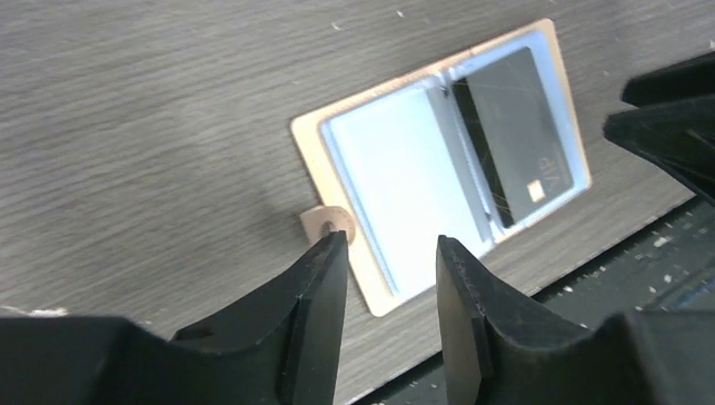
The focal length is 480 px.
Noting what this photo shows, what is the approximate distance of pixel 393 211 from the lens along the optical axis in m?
0.235

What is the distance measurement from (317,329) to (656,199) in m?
0.304

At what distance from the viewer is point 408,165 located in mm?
235

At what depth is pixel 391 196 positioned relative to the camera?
0.768ft

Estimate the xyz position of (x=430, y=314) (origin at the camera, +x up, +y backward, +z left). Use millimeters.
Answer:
(-59, -254, -39)

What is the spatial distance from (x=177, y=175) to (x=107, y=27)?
6.2 cm

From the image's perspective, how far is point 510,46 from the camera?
0.824 feet

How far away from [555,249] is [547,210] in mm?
28

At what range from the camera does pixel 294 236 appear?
223mm

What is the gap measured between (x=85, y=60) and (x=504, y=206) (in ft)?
0.666

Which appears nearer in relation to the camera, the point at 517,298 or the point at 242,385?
the point at 242,385

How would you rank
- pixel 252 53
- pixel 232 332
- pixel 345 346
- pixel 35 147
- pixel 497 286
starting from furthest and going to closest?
pixel 345 346
pixel 252 53
pixel 35 147
pixel 497 286
pixel 232 332

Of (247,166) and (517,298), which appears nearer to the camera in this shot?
(517,298)

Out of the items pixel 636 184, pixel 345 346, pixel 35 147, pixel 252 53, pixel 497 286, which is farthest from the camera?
pixel 636 184

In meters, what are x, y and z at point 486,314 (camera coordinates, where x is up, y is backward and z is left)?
(-0.019, -0.083, -0.023)

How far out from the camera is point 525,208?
0.262 m

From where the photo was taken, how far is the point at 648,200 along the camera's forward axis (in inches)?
12.13

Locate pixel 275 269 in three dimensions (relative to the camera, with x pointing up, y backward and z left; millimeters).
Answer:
(-30, -222, 36)

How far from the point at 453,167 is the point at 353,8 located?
0.300 ft

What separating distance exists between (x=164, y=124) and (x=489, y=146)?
0.156m

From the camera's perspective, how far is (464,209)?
0.247 meters

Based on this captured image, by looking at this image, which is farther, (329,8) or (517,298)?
(329,8)

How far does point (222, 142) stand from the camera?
0.208 meters
